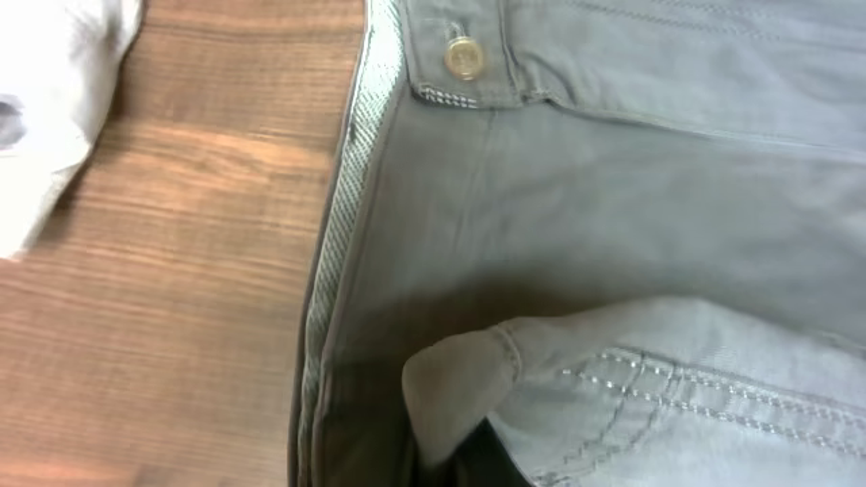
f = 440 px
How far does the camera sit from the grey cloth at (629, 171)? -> 196 millimetres
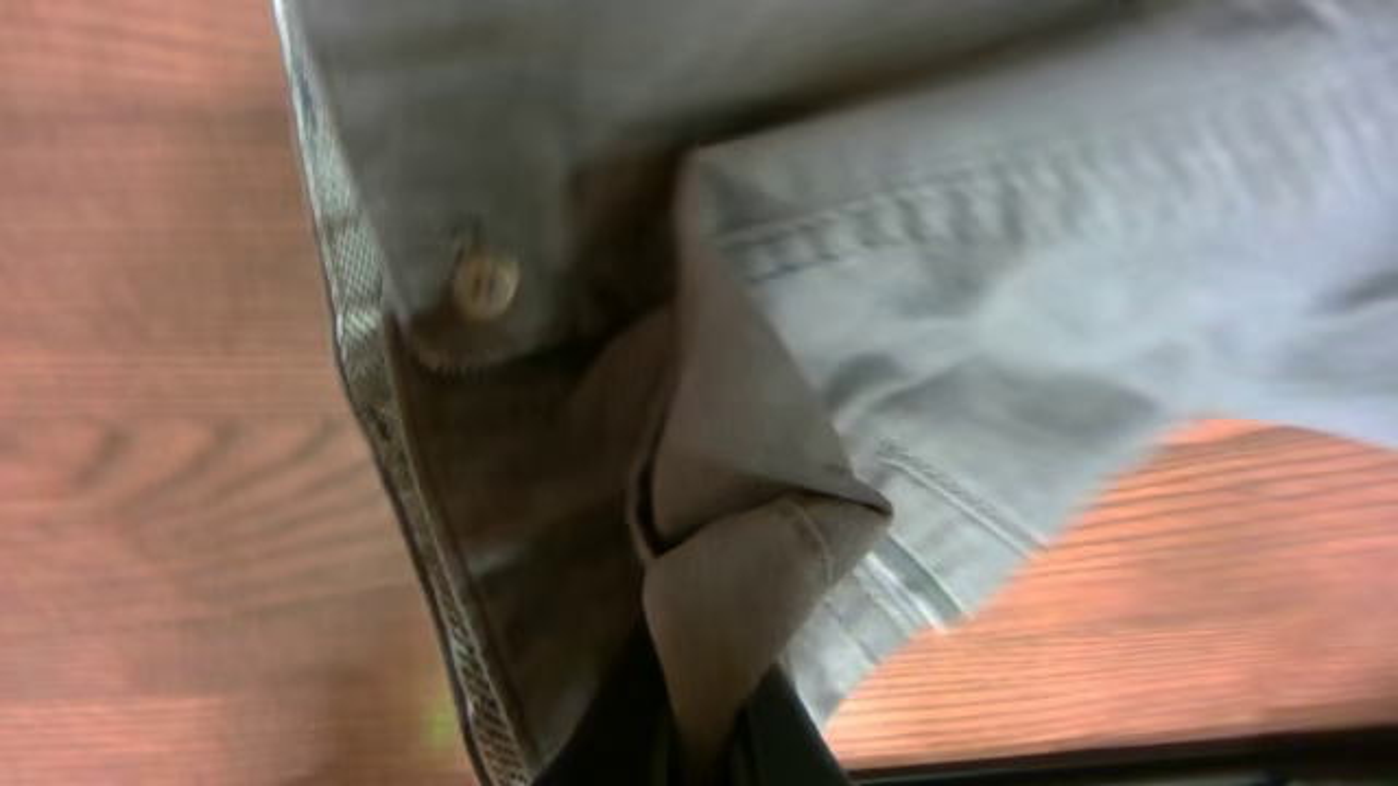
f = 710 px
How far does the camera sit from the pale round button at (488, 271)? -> 177 millimetres
